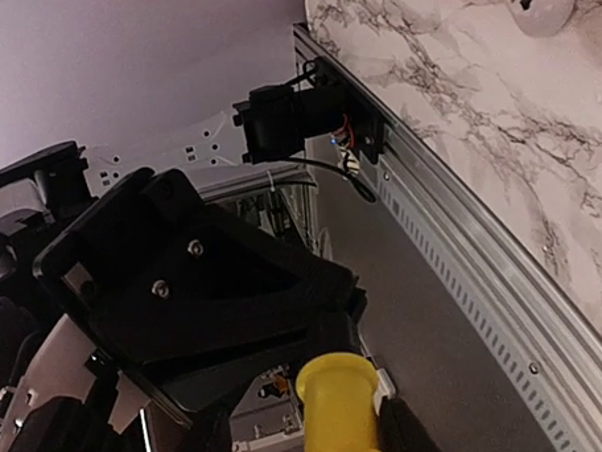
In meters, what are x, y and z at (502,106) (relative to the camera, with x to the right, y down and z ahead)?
(0.144, -0.083, 0.295)

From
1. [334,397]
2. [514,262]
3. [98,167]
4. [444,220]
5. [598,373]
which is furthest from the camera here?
[98,167]

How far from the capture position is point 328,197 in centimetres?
80.2

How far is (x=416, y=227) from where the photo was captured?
1.605 ft

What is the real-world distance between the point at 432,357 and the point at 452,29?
38.9 centimetres

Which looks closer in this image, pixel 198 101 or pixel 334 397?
pixel 334 397

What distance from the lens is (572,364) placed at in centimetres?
28.5

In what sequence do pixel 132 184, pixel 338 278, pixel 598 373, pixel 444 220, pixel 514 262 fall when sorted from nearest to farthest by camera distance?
pixel 338 278, pixel 132 184, pixel 598 373, pixel 514 262, pixel 444 220

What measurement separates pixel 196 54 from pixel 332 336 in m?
0.654

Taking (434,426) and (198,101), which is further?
(198,101)

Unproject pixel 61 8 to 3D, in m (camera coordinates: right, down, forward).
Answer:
(-0.354, -0.314, 0.552)

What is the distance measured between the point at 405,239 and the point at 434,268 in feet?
0.220

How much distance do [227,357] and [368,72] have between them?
426 mm

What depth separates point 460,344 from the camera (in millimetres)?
458

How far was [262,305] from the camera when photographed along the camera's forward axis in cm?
12.7

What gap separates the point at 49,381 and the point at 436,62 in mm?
356

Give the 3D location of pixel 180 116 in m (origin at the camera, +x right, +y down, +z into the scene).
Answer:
(-0.205, -0.183, 0.736)

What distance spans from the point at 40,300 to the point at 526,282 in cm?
33.5

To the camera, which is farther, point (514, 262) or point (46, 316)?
point (514, 262)

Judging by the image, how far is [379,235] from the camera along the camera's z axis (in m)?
0.608

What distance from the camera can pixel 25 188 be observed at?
16.19 inches

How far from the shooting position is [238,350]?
135mm

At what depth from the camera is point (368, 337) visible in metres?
0.804
